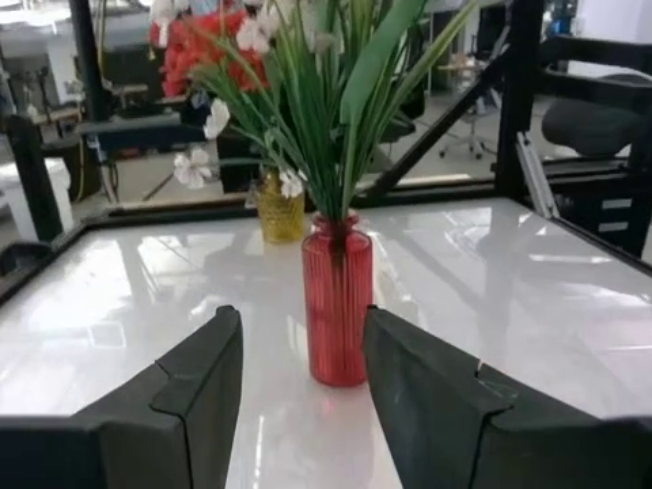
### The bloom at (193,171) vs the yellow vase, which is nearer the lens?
bloom

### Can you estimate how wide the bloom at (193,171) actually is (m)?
0.03

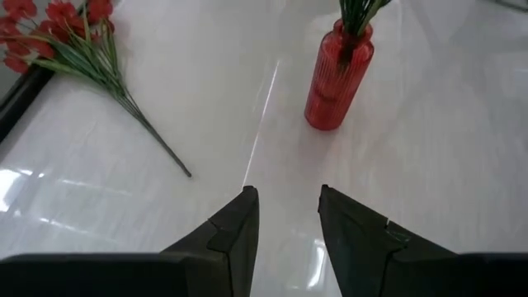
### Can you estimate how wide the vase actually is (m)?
0.05

